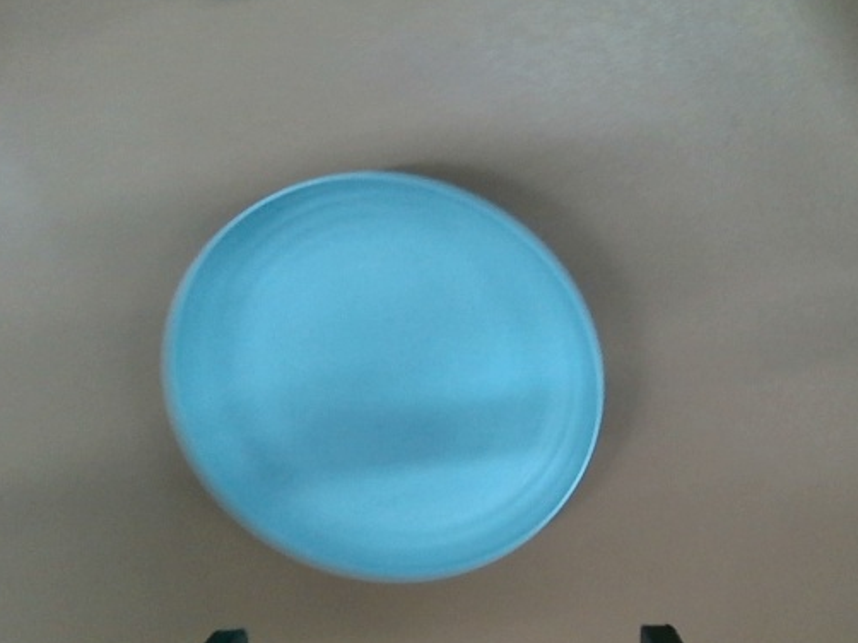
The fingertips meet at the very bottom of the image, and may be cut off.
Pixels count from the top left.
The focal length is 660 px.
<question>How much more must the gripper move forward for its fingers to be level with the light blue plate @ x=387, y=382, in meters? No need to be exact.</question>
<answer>The light blue plate @ x=387, y=382 is 0.17 meters ahead.</answer>
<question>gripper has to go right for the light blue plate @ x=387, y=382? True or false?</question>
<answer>false</answer>
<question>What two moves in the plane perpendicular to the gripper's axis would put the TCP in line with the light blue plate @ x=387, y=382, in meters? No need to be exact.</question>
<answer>You'd move 0.04 meters left and 0.05 meters up.</answer>
